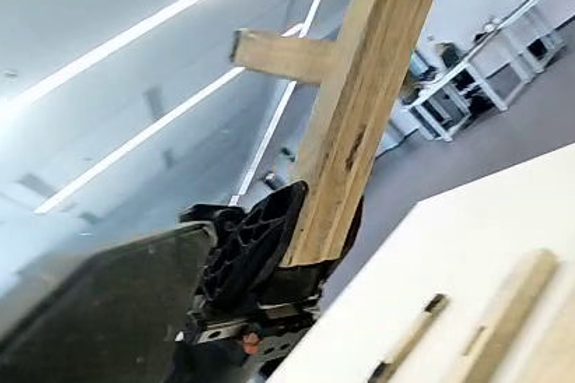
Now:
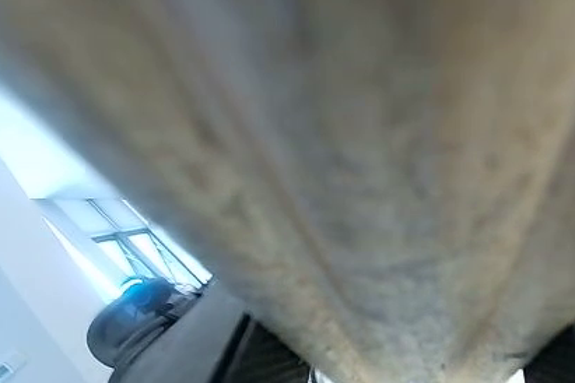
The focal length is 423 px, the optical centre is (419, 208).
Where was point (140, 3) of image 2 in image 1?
out of view
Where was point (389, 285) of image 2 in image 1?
out of view
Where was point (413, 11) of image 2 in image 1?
out of view
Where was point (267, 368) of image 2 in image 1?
on the gripper
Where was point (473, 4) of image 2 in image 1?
out of view
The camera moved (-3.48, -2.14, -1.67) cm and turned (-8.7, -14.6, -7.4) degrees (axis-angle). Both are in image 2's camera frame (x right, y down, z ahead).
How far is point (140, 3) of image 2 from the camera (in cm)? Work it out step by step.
Match in image 1: out of view, so can't triangulate
Depth by eye ≈ 3.7 cm
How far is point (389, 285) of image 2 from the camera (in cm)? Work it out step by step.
Match in image 1: out of view, so can't triangulate
Depth by eye ≈ 6.1 cm
